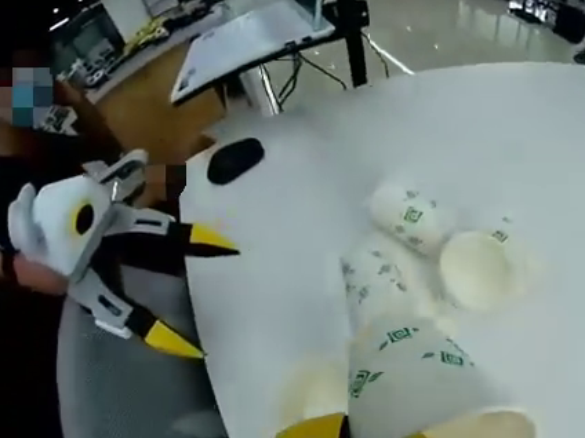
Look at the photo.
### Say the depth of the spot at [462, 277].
209mm

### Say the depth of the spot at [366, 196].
371mm

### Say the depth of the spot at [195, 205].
457mm

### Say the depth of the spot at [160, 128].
1762mm

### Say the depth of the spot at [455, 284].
207mm

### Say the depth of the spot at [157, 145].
1842mm

